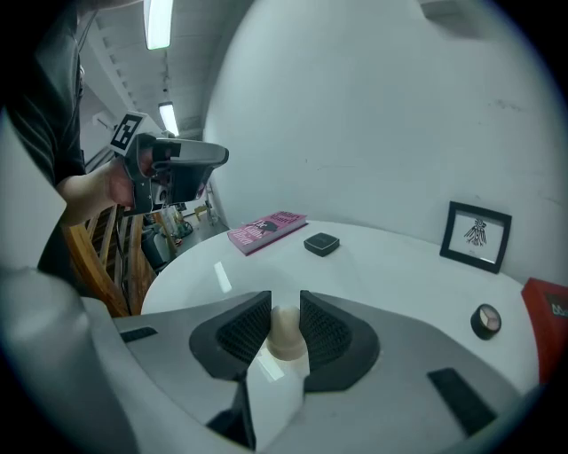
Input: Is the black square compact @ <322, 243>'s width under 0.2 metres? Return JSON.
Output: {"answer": true}
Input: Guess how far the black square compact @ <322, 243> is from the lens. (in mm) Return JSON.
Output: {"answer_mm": 301}
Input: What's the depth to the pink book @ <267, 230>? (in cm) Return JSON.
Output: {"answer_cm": 40}
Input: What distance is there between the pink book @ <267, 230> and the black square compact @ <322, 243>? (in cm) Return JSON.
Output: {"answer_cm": 17}
